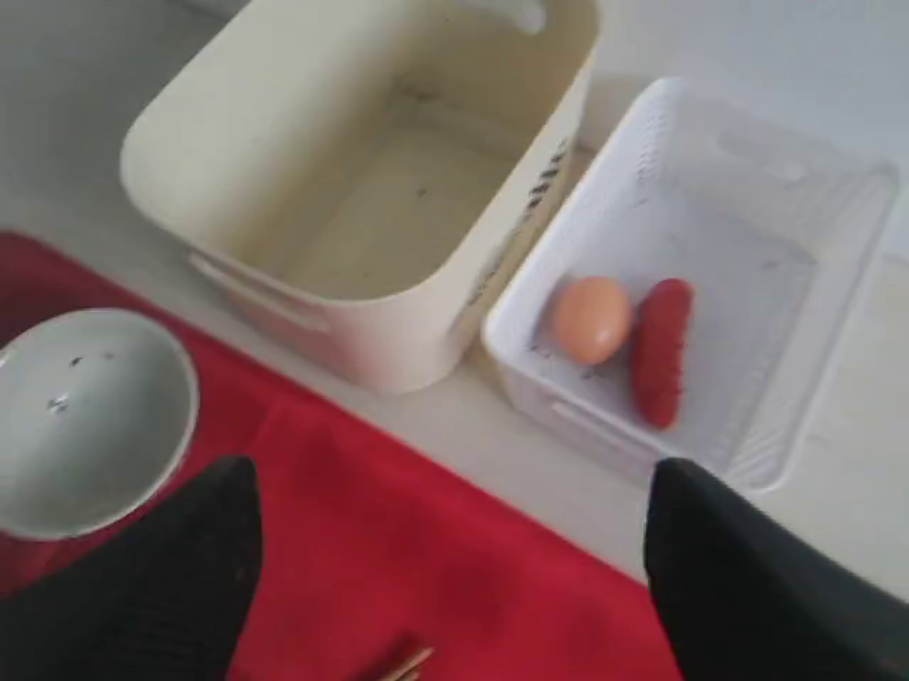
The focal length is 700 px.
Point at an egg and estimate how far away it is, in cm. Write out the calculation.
Position in the image: (590, 319)
Edges: (588, 277), (588, 365)
Apparent span = 365 - 277 = 88 px
Actual span ≈ 5.1 cm
Depth = focal length × actual span / apparent span = 700 × 5.1 / 88 = 40.6 cm
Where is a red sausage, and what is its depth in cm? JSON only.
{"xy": [663, 353], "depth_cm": 39.5}
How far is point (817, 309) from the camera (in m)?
0.390
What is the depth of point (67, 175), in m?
0.511
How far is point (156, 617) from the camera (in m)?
0.081
